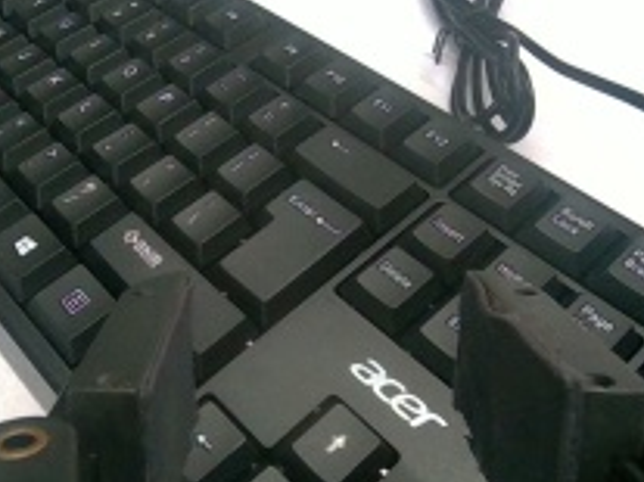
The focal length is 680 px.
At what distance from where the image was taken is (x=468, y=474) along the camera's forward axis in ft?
0.434

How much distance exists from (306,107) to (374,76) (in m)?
0.023

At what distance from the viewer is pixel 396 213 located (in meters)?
0.171

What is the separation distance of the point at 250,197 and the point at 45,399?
0.071 metres

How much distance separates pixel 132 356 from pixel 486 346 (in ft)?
0.149

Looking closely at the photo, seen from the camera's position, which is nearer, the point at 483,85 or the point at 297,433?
the point at 297,433

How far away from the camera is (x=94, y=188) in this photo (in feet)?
0.581

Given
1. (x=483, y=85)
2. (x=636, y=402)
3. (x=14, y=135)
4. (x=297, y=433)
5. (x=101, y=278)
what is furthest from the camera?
(x=483, y=85)

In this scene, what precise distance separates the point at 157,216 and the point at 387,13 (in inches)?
5.40

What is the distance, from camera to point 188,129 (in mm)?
189

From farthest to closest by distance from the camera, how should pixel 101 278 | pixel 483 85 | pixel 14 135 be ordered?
pixel 483 85, pixel 14 135, pixel 101 278

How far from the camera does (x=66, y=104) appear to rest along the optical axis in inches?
7.91

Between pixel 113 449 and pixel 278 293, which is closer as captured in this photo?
pixel 113 449

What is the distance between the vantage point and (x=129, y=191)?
178 mm

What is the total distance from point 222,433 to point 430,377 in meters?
0.046

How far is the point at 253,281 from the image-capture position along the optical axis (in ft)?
0.514

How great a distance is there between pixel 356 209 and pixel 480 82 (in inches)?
3.21

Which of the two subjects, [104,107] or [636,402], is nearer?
[636,402]

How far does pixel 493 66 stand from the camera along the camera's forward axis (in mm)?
219

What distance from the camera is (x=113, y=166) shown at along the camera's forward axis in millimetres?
181

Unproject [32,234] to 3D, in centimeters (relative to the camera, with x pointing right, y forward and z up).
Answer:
(-7.4, 16.8, 0.2)

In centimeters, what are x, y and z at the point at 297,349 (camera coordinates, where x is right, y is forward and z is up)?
(-0.6, 15.0, -2.4)

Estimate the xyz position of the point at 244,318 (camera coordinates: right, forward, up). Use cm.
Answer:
(-1.8, 15.1, -1.8)
